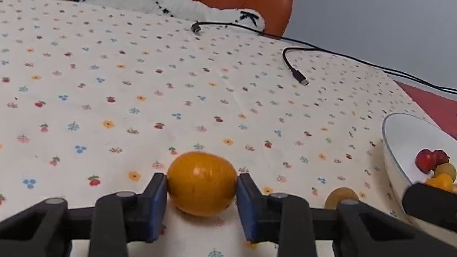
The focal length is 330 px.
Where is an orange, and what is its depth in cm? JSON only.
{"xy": [202, 183], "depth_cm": 14.9}
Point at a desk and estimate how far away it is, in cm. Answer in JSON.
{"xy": [32, 92], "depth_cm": 21.9}
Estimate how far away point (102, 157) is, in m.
0.19
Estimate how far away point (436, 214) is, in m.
0.12
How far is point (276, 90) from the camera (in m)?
0.35
